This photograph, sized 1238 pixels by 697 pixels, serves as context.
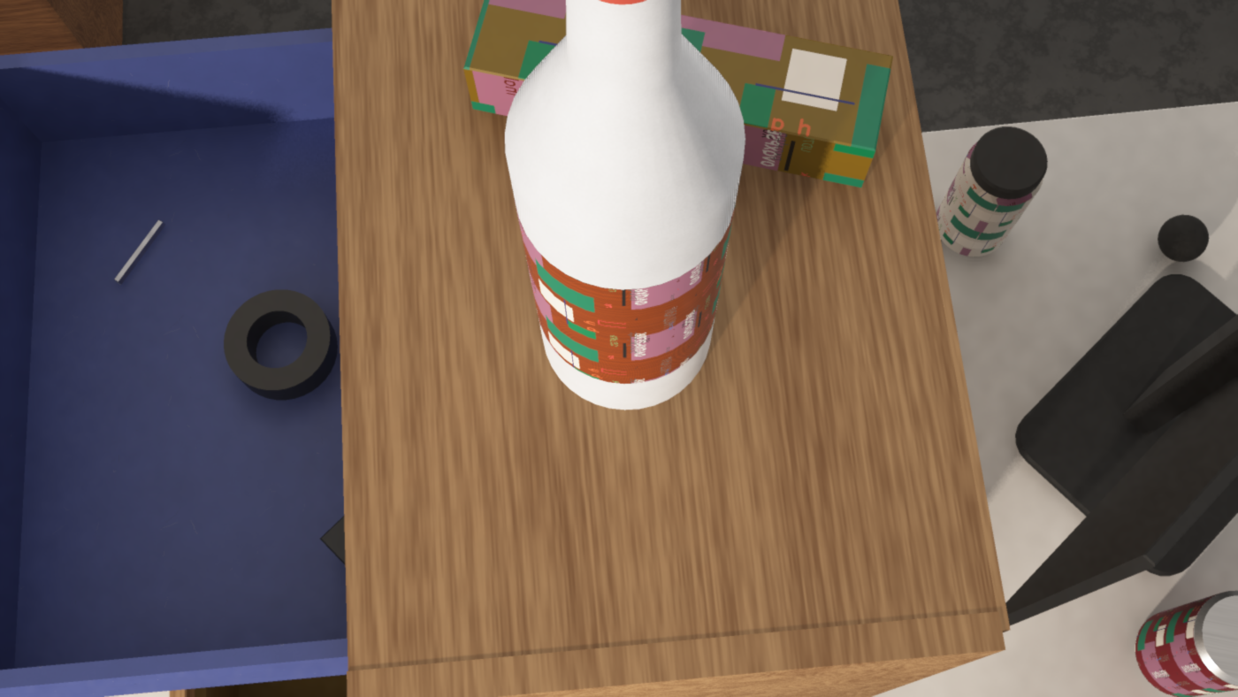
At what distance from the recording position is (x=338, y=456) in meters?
0.70

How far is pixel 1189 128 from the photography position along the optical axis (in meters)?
1.17

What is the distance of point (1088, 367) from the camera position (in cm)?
109.1

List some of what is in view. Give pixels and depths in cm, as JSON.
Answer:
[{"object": "ball", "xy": [1183, 238], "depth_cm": 109.7}, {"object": "can", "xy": [1192, 647], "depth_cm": 92.1}]

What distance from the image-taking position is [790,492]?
57.1 centimetres

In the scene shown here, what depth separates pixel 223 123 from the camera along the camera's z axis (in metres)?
0.75

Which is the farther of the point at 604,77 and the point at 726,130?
the point at 726,130

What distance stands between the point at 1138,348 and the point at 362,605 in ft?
2.52

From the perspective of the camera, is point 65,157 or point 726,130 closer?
point 726,130

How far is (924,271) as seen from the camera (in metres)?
0.60

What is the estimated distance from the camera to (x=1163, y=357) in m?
1.09

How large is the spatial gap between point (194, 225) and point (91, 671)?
0.857 feet

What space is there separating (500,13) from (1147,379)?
71.2 centimetres

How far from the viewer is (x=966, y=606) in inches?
21.84

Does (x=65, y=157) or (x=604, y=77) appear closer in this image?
(x=604, y=77)

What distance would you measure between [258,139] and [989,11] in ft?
5.71

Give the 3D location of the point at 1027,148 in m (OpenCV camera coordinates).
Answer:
(0.316, -0.155, 1.020)

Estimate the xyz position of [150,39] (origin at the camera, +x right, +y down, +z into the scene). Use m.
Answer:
(-0.785, -0.518, 2.218)
